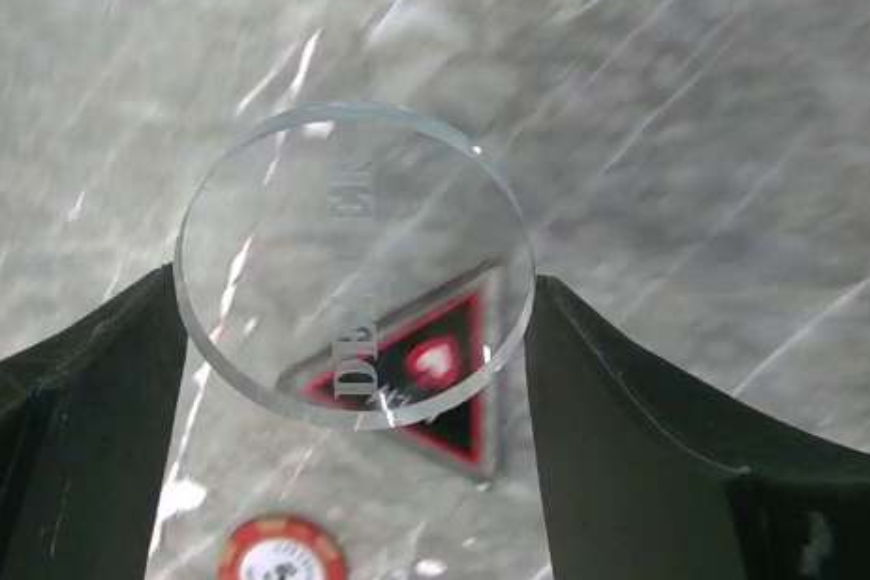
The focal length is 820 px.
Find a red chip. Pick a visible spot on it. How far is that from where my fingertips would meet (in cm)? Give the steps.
Where the fingertips would meet: pixel (355, 290), depth: about 14.9 cm
Red chip: pixel (280, 571), depth: about 25.3 cm
Forward = object depth - fingertip depth = 25.3 - 14.9 = 10.4 cm
Right of the fingertips: about -2.7 cm
Down from the fingertips: about 10.1 cm
Straight-line distance = sqrt(forward^2 + right^2 + down^2) = sqrt(10.4^2 + (-2.7)^2 + 10.1^2) = 14.7 cm
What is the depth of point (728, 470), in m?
0.061
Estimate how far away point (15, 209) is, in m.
0.233
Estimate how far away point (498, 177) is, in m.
0.221
